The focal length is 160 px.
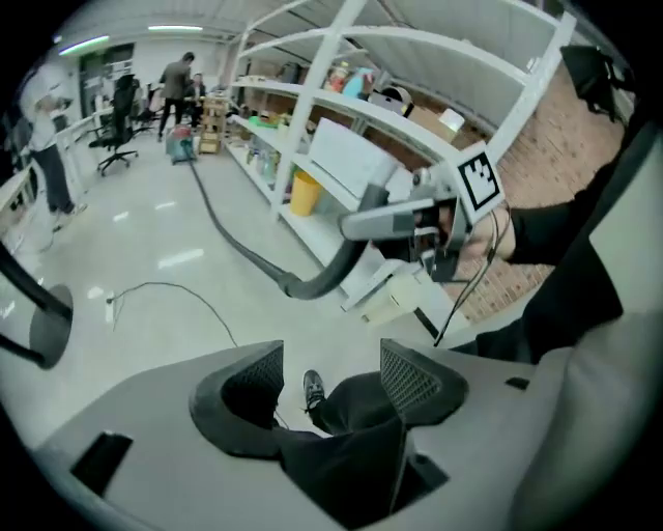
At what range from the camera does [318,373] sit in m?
0.801

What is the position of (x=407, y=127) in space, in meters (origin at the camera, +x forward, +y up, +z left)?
(0.508, 0.585, -0.320)

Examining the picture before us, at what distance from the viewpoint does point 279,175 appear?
1.102 metres

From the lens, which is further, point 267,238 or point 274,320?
point 267,238

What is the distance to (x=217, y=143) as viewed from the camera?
1.656m

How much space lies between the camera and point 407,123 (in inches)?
19.85

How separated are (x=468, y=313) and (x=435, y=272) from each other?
4.949 ft

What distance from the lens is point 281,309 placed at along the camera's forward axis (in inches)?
37.62

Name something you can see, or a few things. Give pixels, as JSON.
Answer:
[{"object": "shoe", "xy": [313, 391]}, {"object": "dark sleeve", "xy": [559, 223]}, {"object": "marker cube", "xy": [478, 183]}, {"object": "dark trouser leg", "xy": [363, 402]}]

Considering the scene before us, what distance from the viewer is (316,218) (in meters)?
1.413

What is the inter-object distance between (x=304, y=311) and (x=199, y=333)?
2.100 feet

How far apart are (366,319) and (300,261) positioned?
0.690m

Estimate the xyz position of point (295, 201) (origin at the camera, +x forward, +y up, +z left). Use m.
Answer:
(1.169, 0.484, 0.293)

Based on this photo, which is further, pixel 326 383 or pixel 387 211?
pixel 326 383

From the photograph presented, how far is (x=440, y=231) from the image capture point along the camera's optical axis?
0.145 m

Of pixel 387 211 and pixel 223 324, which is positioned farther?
pixel 223 324

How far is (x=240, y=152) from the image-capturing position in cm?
165.9

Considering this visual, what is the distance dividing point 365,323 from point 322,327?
1.172ft
